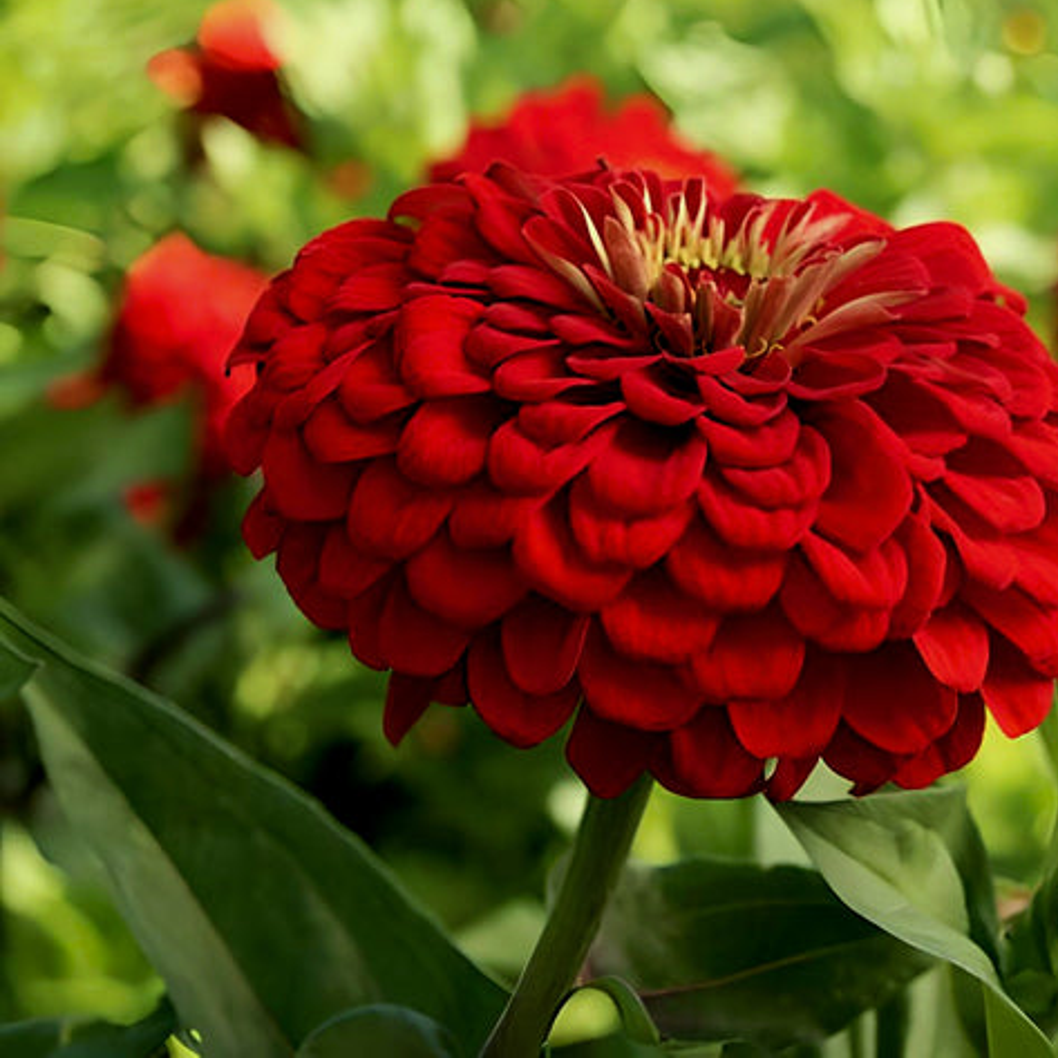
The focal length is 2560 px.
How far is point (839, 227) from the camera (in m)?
0.311
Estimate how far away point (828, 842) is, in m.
0.288
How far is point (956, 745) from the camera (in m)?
0.266
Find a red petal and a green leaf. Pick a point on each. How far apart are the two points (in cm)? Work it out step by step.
Red petal: at (862, 479), depth ≈ 26.1 cm
Green leaf: at (748, 953), depth ≈ 31.7 cm
Difference in the image plane ≈ 5.9 cm
Depth difference = 31.7 − 26.1 = 5.6 cm
Total distance = √(difference in the image plane² + depth difference²) = √(5.9² + 5.6²) = 8.1 cm
